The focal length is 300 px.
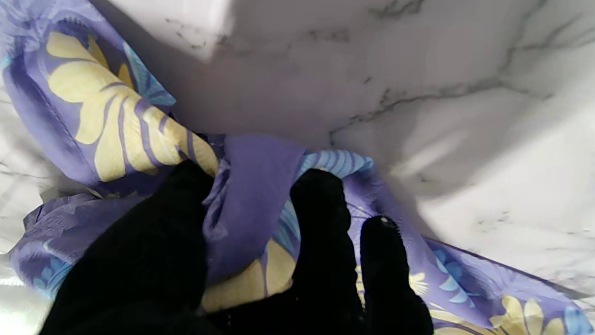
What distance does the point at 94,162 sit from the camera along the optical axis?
109 mm

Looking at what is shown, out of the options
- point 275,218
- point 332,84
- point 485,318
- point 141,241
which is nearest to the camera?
point 141,241

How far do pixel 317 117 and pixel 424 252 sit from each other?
0.09 m

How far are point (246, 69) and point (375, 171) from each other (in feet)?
0.22

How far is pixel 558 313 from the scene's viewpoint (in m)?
0.18

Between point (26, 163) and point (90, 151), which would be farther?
point (26, 163)

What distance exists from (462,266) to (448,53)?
0.405 feet

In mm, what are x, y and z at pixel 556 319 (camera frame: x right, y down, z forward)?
(151, 89, 184)

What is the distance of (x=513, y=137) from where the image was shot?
0.11 metres

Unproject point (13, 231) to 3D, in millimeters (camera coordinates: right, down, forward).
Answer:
(-317, 71, 307)

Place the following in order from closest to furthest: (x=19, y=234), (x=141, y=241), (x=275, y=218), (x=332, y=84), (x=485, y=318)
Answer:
(x=141, y=241) < (x=275, y=218) < (x=332, y=84) < (x=485, y=318) < (x=19, y=234)

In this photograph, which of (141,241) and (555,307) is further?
(555,307)

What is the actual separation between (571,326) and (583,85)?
0.548ft

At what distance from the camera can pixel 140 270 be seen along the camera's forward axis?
6.0cm

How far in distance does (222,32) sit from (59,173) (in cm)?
16.8

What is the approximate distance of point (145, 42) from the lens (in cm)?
10.7

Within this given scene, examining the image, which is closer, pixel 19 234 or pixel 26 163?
pixel 26 163

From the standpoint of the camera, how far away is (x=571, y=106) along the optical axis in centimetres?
10.2

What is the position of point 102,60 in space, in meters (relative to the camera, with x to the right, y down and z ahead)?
(-0.065, -0.035, 0.097)

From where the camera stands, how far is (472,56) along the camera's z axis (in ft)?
0.31

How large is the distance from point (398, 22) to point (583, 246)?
149 millimetres

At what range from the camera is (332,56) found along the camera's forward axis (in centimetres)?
10.2

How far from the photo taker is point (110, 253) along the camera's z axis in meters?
0.06
